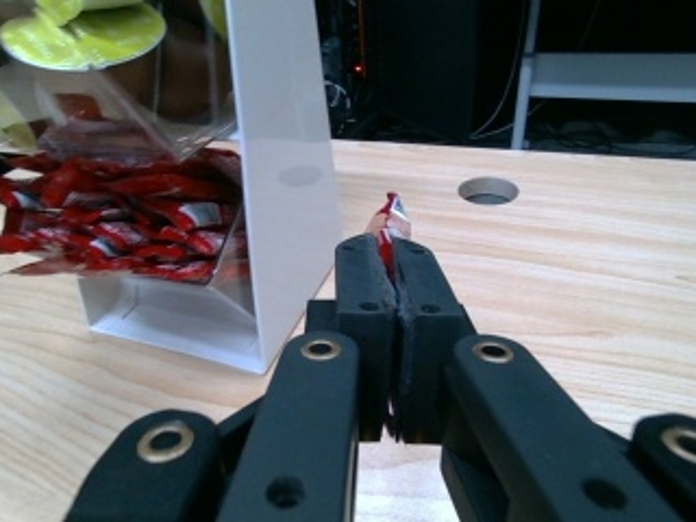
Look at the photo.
between pixel (203, 131) and pixel (370, 83) which is further from camera
I think pixel (370, 83).
Could you figure out which of pixel (681, 155) and pixel (444, 164) is farther away?
Pixel (681, 155) is deeper.
I'd like the distance from the camera to pixel (686, 199).
Maybe 36.9 centimetres.
In this image, which is closer: pixel (277, 392) or pixel (540, 207)?
Pixel (277, 392).
